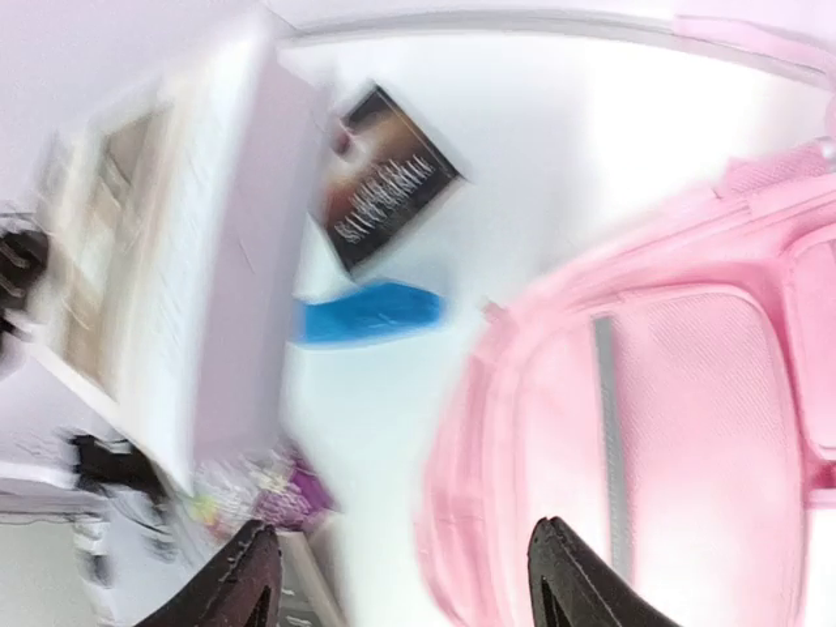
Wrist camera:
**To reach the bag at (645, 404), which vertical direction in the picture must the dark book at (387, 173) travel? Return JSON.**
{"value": "down"}

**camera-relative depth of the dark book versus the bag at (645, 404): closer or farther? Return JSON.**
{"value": "farther"}

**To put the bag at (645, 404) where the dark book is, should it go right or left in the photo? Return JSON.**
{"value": "left"}

